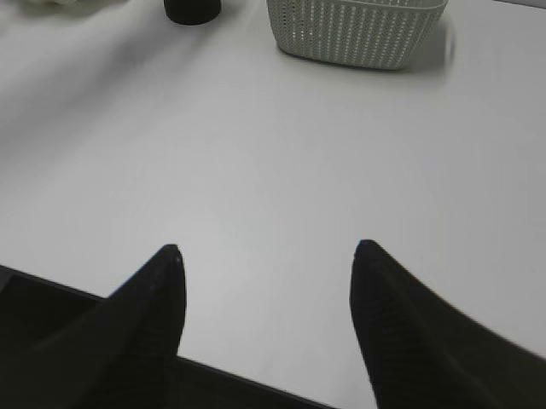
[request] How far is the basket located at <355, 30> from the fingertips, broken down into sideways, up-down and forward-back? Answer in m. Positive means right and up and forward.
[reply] +0.101, +0.041, +0.394
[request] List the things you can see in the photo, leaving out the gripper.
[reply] There is a woven basket, the bottom of a dark round object and part of something pale and greenish, all on a table.
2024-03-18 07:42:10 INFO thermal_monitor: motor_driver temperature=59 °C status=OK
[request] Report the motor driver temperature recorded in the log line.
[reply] The motor driver temperature was recorded as 59 °C.
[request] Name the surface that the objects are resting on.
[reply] A plain white tabletop
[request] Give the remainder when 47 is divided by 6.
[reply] 5
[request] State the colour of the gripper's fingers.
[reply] Black
